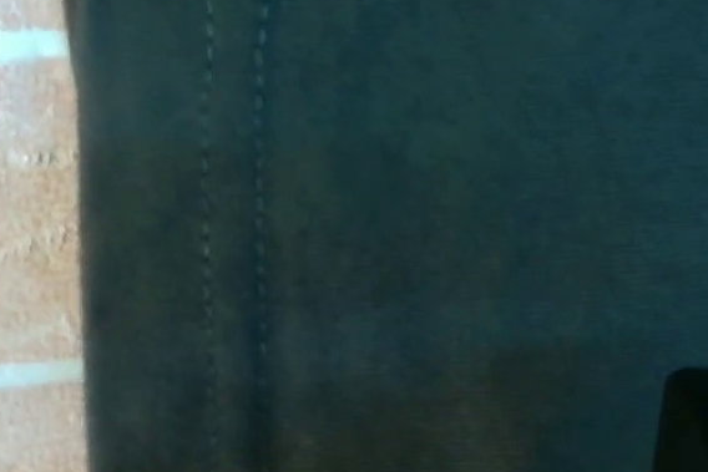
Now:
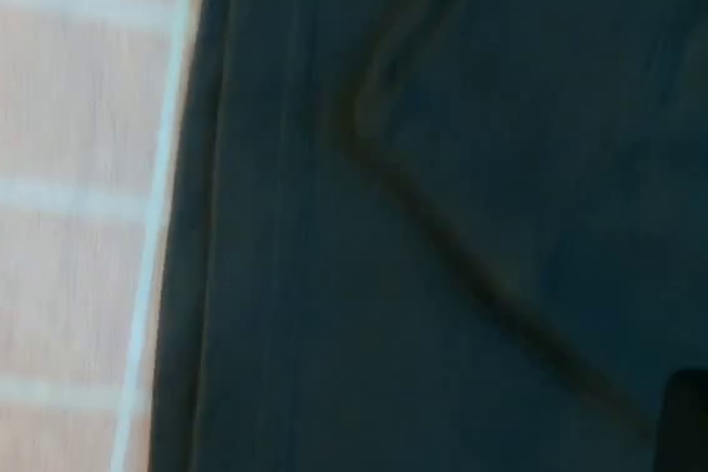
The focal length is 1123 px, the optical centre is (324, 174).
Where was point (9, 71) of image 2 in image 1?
out of view
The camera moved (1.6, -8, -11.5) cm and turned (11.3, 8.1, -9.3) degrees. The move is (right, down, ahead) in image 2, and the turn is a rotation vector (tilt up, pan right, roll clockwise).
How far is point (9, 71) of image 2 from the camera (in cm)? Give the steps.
Match in image 1: out of view, so can't triangulate
Estimated depth ≈ 23.4 cm
